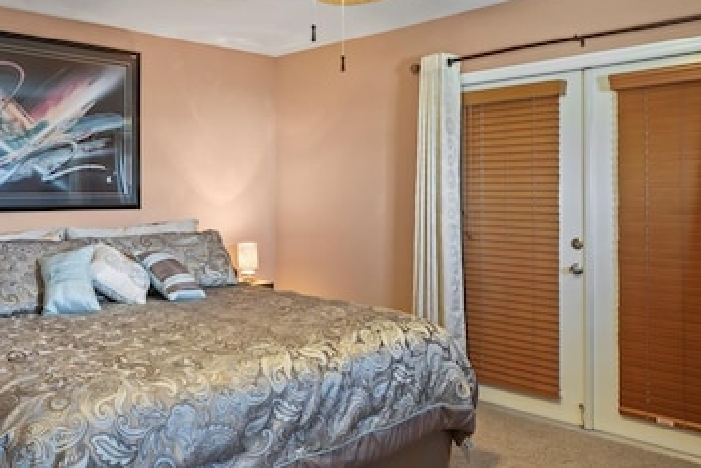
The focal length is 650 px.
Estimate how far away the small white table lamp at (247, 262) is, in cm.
476.6
